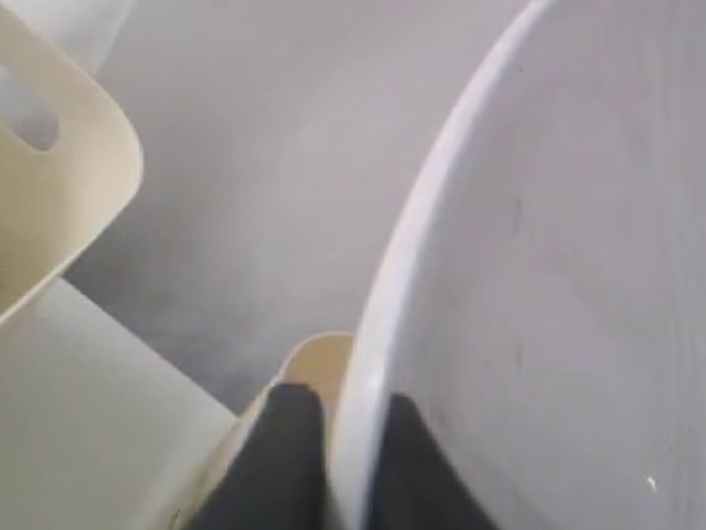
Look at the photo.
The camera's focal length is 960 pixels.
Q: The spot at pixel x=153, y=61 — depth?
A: 0.572 m
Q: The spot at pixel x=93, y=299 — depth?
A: 0.667 m
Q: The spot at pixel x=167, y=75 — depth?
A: 0.574 m
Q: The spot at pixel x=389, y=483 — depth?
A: 0.094 m
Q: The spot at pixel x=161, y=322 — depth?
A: 0.656 m
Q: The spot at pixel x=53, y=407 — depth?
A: 0.526 m
